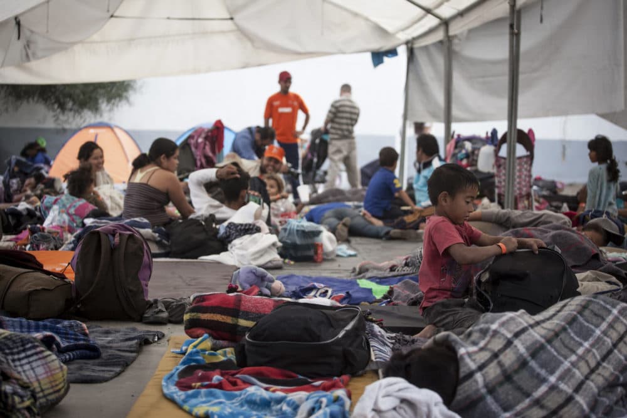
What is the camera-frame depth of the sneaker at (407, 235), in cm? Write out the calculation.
Opposite edges: (389, 234), (422, 235)
Real span across the view ≈ 37.8 cm
Span in the image = √((422 − 389)² + (235 − 234)²) = 33 px
Focal length ≈ 660 px
Depth = focal length × real span / span in the image = 660 × 37.8 / 33 = 756.0 cm
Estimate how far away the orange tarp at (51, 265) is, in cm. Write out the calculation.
Opposite edges: (27, 252), (74, 252)
Real span across the view ≈ 35.8 cm
Span in the image = 74 − 27 = 47 px
Depth = focal length × real span / span in the image = 660 × 35.8 / 47 = 502.7 cm
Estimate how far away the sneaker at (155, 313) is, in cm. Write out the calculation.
Opposite edges: (142, 316), (168, 316)
Real span across the view ≈ 15.1 cm
Span in the image = 168 − 142 = 26 px
Depth = focal length × real span / span in the image = 660 × 15.1 / 26 = 383.3 cm
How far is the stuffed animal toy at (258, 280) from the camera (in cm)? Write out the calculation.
Opposite edges: (231, 277), (285, 288)
Real span across the view ≈ 36.2 cm
Span in the image = √((285 − 231)² + (288 − 277)²) = 55 px
Depth = focal length × real span / span in the image = 660 × 36.2 / 55 = 434.4 cm
